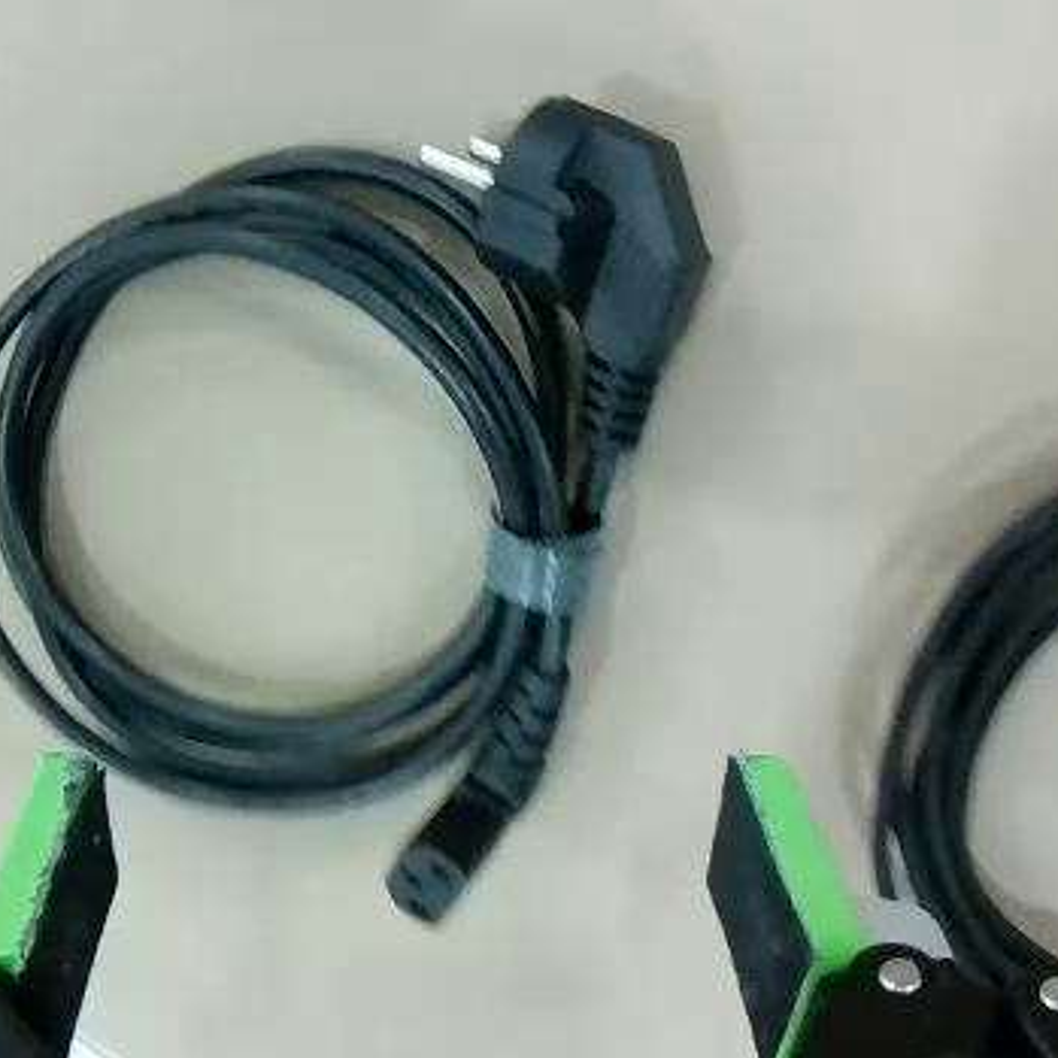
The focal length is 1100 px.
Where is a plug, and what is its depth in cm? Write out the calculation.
Pixel: (592, 225)
Edges: (535, 293), (692, 201)
Apparent size = sqrt((692 - 535)^2 + (293 - 201)^2) = 182 px
Physical size: about 3.3 cm
Distance = focal length * physical size / apparent size = 1100 * 3.3 / 182 = 19.9 cm
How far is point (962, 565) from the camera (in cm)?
20.0
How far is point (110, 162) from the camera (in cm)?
24.4
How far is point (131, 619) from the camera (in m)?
0.269
